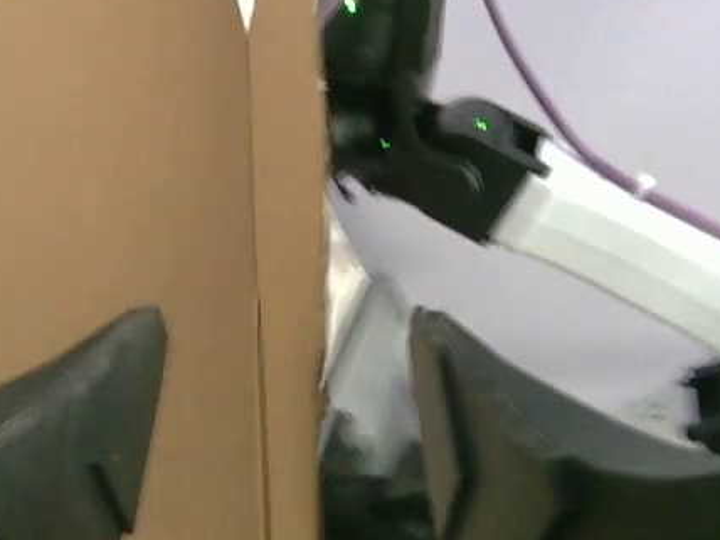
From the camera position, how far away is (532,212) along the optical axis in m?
0.361

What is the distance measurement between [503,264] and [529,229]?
1.395 ft

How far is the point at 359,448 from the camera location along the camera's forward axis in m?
0.680

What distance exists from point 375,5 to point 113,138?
176 millimetres

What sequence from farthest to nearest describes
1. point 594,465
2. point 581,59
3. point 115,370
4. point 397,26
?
point 581,59
point 397,26
point 115,370
point 594,465

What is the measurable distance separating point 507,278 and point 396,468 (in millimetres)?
255

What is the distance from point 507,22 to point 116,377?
1.919ft

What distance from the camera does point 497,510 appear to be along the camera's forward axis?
81 mm

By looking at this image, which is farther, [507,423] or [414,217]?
[414,217]

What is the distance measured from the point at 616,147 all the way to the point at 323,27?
1.327 ft

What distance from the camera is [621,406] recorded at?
864mm

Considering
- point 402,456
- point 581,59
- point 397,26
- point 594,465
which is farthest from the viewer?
point 402,456

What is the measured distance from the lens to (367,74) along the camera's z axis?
0.361 m

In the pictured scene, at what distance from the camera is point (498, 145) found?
0.350m

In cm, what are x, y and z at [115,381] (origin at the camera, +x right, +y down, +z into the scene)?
(-4.1, 1.8, 10.8)

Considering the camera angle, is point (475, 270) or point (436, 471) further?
point (475, 270)

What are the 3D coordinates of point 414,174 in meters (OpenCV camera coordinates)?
(0.030, -0.053, 0.367)

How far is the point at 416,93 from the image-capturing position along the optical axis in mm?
363

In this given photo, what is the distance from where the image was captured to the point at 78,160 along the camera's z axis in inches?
9.21

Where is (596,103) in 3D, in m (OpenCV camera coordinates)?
(0.224, -0.158, 0.633)

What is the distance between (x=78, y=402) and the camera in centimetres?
9.1

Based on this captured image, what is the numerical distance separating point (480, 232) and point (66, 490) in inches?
12.10
